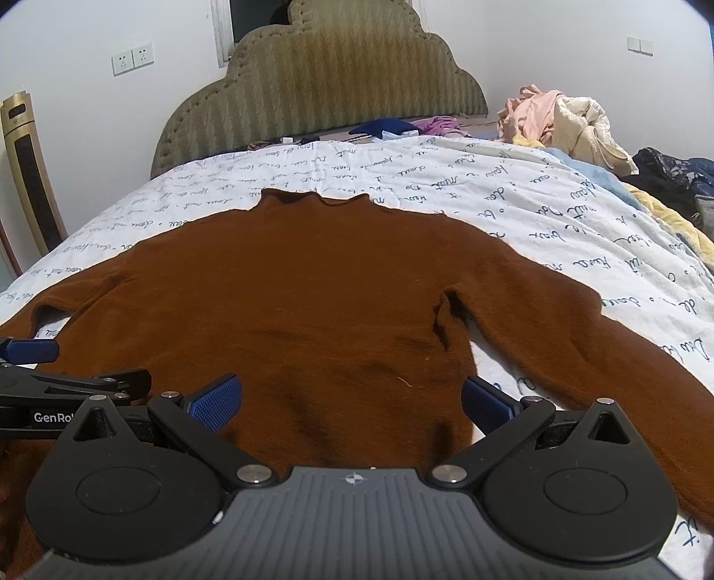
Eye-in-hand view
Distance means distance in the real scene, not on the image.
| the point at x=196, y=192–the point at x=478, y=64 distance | 88.6 in |
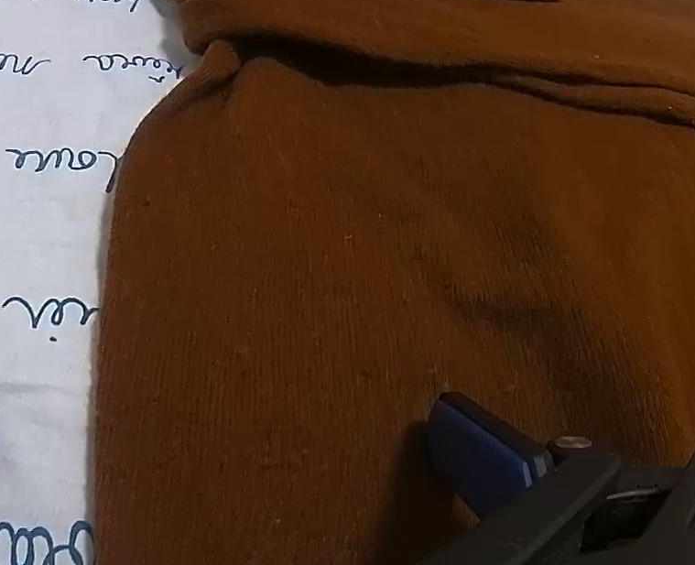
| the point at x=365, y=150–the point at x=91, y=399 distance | 4.8 in |
